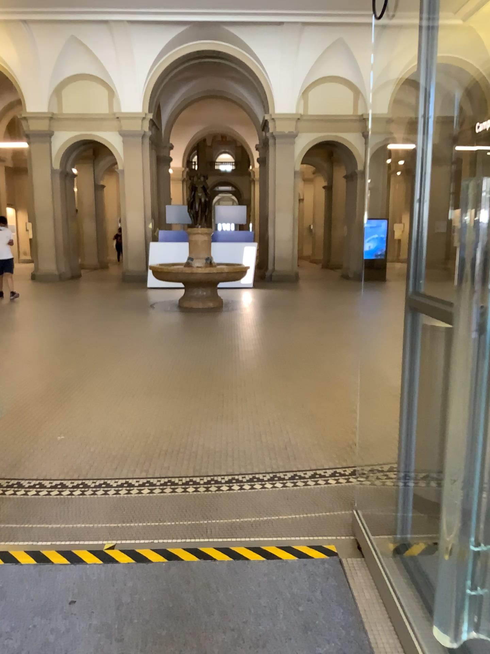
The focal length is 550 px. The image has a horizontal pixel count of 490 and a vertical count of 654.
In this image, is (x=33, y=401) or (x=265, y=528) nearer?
(x=265, y=528)

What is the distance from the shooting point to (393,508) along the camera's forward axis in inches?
111

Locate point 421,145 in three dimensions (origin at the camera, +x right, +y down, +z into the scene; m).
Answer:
(0.69, -0.70, 2.15)

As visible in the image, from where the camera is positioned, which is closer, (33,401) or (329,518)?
(329,518)

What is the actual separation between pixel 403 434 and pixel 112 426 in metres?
2.30

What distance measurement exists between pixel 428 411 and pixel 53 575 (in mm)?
2383

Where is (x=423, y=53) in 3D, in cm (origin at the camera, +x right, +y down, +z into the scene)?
(71, -108, 218)

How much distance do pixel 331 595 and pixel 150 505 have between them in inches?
43.6

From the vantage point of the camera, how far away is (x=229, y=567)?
2.35 meters

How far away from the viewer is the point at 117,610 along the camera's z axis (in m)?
2.08

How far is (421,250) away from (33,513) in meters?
2.28

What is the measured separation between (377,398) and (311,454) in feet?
4.52

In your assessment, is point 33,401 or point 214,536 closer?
point 214,536

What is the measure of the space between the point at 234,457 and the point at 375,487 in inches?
35.3

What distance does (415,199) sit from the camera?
2227 millimetres

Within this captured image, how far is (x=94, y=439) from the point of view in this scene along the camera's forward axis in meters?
3.76

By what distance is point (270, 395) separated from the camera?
15.6ft

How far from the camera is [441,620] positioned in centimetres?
161

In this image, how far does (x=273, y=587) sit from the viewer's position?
2215 mm

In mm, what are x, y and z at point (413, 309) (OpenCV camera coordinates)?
(687, -65, 2254)

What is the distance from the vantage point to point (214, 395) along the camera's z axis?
15.6ft
